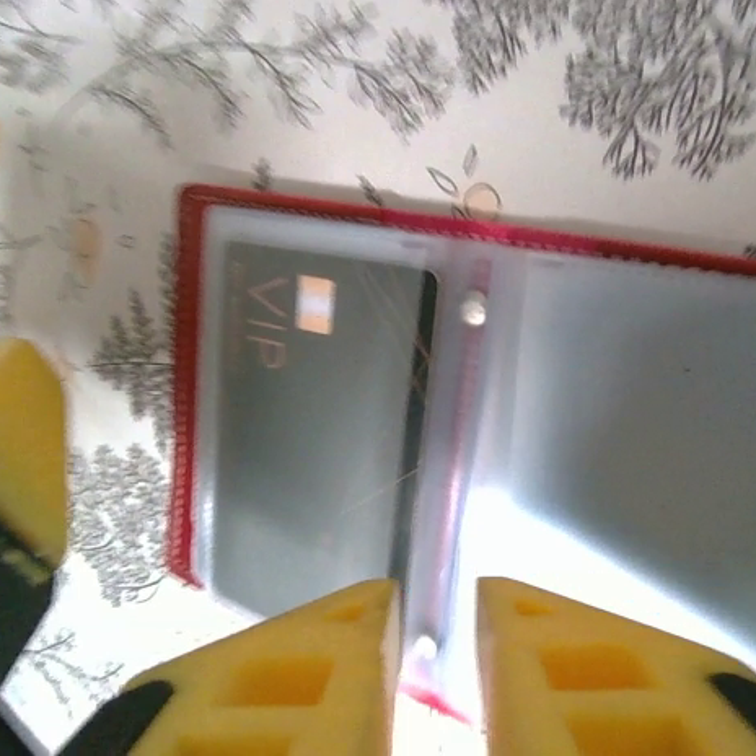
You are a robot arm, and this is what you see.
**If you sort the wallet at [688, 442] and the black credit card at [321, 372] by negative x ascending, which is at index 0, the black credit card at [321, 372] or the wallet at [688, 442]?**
the wallet

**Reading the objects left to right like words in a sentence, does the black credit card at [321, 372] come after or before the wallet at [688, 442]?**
before

